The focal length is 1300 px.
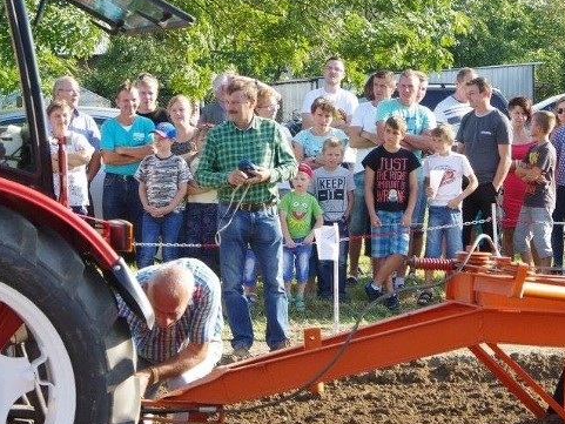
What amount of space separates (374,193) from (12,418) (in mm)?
6318

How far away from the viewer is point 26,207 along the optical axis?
4.26 meters

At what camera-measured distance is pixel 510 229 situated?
37.2ft

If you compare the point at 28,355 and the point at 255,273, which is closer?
the point at 28,355

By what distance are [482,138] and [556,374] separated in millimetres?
3291

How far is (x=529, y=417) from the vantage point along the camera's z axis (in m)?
6.95

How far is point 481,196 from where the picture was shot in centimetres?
1107

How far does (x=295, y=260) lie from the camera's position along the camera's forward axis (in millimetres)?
10658

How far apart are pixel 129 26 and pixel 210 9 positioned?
11970 mm

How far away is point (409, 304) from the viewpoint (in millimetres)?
10947

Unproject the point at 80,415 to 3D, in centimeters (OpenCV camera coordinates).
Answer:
(-65, 66, 418)

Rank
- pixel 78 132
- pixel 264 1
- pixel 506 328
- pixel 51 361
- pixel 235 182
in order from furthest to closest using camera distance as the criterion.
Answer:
1. pixel 264 1
2. pixel 78 132
3. pixel 235 182
4. pixel 506 328
5. pixel 51 361

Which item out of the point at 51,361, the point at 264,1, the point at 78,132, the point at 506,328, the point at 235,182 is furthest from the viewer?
the point at 264,1

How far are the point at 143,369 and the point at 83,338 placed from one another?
150 centimetres

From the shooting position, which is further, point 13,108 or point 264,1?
point 264,1

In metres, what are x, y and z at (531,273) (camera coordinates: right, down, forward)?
(1.00, 0.25, 5.28)

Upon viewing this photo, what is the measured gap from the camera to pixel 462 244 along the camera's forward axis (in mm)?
10928

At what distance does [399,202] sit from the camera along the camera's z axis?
10809 millimetres

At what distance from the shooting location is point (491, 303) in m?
4.97

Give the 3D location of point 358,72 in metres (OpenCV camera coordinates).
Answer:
(1.20, -2.20, 20.64)

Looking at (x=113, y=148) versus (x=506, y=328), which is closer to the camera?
(x=506, y=328)

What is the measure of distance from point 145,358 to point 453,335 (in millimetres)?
1497

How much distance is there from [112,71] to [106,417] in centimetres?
3511
